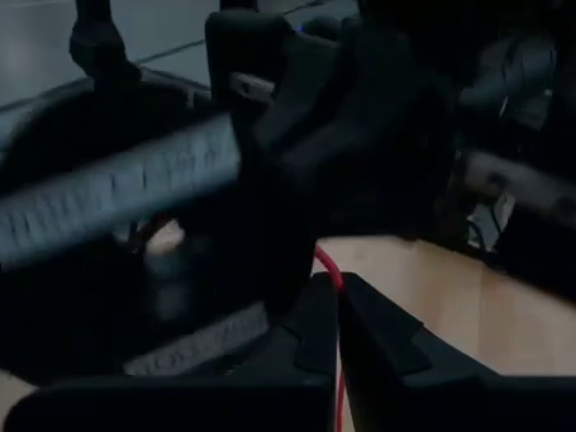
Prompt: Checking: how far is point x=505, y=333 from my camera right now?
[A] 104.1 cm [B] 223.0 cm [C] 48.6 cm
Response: [C]

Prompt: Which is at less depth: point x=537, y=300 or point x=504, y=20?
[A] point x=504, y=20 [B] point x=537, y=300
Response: [A]

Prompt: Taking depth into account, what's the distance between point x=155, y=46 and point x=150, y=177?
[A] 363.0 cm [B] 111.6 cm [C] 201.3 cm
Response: [A]

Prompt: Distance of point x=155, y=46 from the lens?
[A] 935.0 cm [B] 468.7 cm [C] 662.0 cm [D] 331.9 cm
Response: [D]

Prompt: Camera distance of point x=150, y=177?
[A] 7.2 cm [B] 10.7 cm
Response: [B]

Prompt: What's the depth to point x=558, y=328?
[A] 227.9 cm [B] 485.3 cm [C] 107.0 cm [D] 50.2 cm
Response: [D]

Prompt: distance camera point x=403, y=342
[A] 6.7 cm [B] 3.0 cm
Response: [A]

